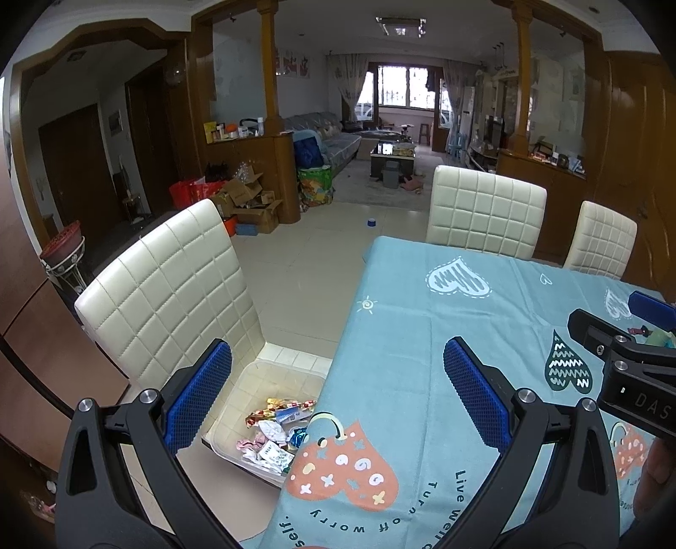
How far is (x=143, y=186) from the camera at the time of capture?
2621mm

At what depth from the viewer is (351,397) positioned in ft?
1.205

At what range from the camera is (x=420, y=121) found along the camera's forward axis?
5097mm

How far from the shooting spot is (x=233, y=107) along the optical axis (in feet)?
6.544

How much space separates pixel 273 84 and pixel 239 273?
6.449 feet

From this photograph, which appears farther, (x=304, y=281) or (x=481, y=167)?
(x=481, y=167)

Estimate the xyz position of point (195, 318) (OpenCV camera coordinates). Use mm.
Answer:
(-317, 104, 514)

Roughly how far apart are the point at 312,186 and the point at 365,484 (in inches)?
103.93

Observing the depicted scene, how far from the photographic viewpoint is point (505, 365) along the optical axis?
0.381 m

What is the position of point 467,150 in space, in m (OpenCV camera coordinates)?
(2.503, -2.314, 4.177)

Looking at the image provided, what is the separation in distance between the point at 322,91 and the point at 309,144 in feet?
10.365

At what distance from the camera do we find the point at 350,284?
175.1cm

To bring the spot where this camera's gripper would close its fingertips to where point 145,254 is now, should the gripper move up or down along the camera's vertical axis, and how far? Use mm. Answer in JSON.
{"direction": "up", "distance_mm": 68}

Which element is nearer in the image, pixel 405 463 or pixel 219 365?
pixel 219 365

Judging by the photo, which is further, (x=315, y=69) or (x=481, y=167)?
(x=315, y=69)

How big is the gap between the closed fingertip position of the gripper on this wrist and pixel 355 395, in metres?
0.286

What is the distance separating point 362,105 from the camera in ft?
16.847

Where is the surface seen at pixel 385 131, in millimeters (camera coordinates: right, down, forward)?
(1013, -2920, 4848)

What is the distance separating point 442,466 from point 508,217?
2.378ft

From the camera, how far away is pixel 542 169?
1.458 meters

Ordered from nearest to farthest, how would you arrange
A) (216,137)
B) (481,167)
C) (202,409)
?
(202,409)
(216,137)
(481,167)

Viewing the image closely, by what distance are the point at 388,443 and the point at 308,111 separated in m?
5.131

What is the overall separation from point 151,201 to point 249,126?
1.865 metres

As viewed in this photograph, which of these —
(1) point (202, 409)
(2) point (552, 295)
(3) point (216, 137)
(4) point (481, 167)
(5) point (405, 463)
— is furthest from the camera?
(4) point (481, 167)

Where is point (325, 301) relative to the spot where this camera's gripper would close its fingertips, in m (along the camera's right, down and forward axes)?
(-0.072, 0.155, 1.503)

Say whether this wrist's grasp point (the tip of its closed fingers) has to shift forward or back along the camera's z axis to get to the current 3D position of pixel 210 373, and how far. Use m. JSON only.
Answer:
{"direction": "back", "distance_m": 0.044}

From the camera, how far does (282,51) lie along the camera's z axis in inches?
113.06
